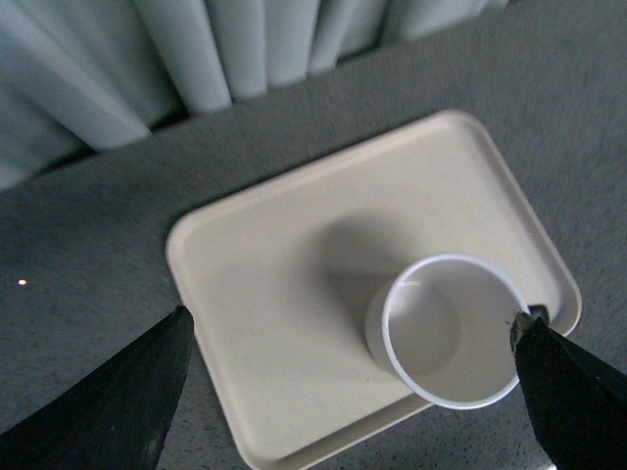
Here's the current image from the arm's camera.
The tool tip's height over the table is 9in.
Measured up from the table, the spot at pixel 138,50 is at 4in.
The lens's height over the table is 13in.
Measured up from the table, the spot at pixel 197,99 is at 1in.
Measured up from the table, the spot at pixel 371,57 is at 0in.
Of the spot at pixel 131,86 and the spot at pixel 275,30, the spot at pixel 275,30 is higher.
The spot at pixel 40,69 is 4in above the table.
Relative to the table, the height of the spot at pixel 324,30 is 3in.
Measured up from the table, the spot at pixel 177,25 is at 5in.
